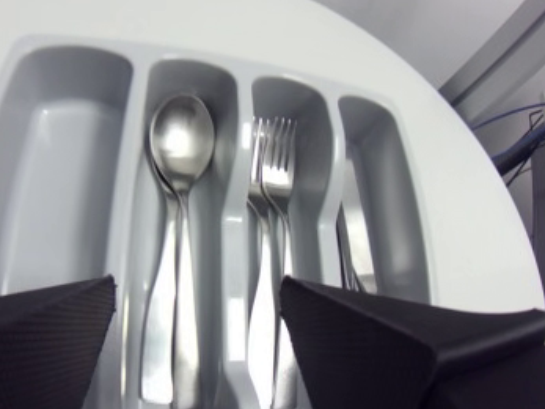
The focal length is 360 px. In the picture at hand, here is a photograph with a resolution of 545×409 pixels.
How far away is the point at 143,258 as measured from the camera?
19.9 cm

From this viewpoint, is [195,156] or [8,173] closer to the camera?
[8,173]

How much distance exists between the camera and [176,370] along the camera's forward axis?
7.18 inches

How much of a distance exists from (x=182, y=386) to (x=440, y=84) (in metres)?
0.880

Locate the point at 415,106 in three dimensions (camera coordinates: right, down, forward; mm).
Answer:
(175, -113, 394)

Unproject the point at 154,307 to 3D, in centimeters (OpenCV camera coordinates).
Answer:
(-6.5, 5.9, 18.9)

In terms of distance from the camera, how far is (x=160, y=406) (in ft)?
0.561

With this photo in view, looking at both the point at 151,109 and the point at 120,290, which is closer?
the point at 120,290

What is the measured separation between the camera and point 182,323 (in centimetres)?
19.4

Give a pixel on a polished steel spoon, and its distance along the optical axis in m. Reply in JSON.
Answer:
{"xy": [182, 132], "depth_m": 0.222}

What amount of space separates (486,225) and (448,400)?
1.268ft

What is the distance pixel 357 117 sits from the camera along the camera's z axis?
0.889 feet

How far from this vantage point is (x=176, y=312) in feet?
0.639

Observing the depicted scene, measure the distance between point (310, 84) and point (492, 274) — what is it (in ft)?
0.946

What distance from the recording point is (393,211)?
256 mm

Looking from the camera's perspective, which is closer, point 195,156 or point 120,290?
point 120,290

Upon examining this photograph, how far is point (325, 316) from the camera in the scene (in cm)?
8.8

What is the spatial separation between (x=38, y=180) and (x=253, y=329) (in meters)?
0.166
